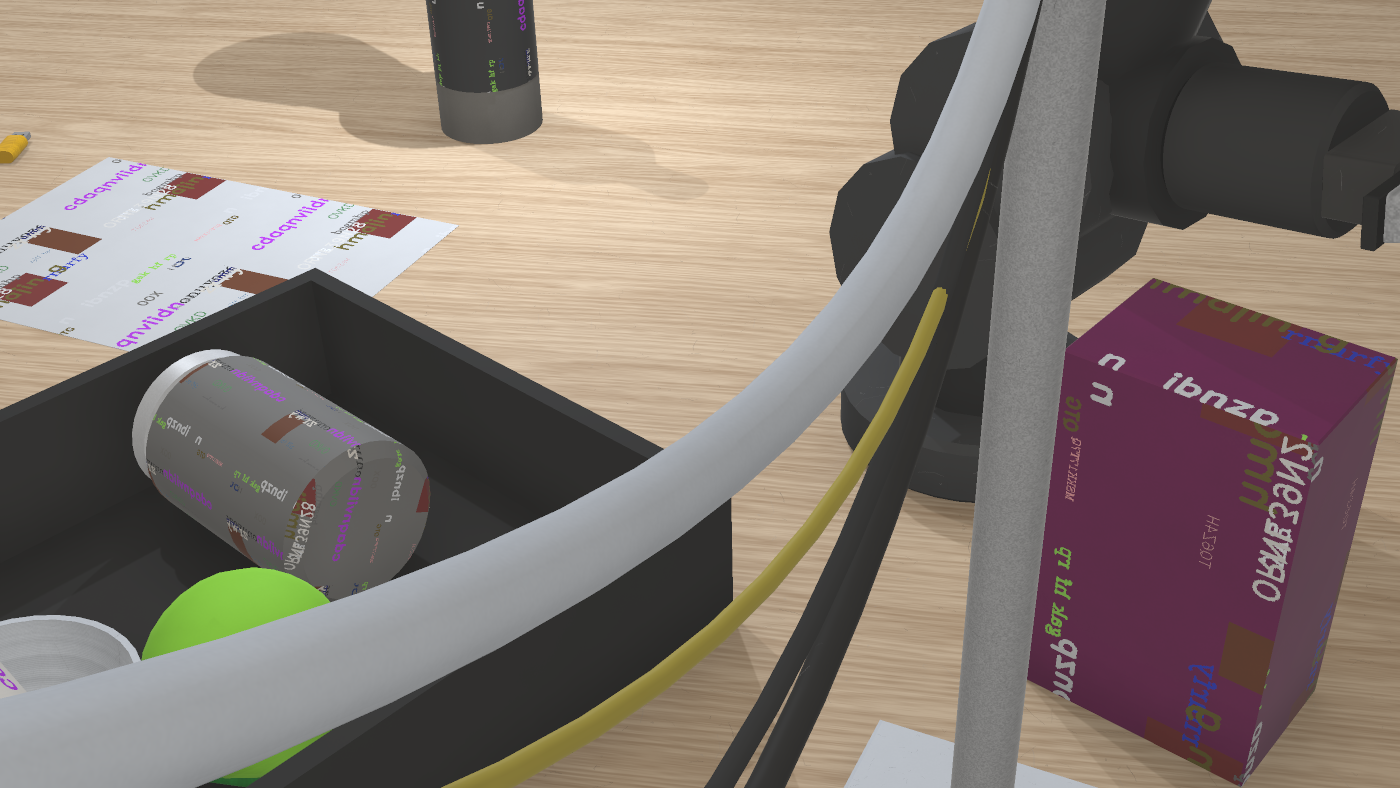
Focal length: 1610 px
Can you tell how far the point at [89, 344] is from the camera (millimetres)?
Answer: 952
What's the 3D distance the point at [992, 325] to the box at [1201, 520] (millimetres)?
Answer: 179
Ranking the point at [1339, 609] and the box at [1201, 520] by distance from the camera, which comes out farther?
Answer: point at [1339, 609]
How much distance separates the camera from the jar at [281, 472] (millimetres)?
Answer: 707
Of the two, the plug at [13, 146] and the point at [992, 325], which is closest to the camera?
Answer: point at [992, 325]
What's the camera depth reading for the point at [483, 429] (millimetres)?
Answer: 799
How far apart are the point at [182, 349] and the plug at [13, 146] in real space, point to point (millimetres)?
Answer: 459
